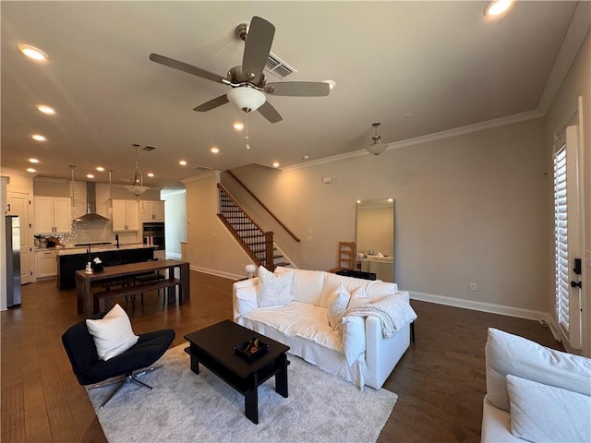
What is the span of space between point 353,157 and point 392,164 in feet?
2.92

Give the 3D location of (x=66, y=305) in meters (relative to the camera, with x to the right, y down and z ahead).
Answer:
(-4.25, 1.57, 4.65)

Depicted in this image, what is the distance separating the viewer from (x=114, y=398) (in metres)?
2.15

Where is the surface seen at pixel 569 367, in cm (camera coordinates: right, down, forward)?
(134, 72, 123)

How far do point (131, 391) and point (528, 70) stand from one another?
16.2 feet

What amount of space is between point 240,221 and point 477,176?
597 cm

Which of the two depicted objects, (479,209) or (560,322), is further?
(479,209)

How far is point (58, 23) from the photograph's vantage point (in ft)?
6.07

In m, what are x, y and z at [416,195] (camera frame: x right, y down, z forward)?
(2.29, -0.50, 4.74)

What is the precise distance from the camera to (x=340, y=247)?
575 centimetres

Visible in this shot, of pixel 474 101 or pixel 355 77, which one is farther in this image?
pixel 474 101

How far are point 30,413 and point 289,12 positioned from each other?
3716 millimetres

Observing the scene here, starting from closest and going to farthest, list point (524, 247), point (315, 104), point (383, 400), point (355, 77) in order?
point (383, 400), point (355, 77), point (315, 104), point (524, 247)

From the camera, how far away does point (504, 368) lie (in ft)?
4.43

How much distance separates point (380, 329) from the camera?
2.22 metres

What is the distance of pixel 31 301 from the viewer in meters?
4.96

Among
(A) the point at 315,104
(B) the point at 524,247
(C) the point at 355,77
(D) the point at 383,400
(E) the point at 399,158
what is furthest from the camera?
(E) the point at 399,158

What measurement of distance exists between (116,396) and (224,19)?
3186 millimetres

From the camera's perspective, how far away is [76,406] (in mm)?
2111

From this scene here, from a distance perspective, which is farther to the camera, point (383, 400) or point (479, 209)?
point (479, 209)

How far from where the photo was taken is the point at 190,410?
202 cm

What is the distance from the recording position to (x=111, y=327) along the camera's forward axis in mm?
2252

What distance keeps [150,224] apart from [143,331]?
21.5 ft
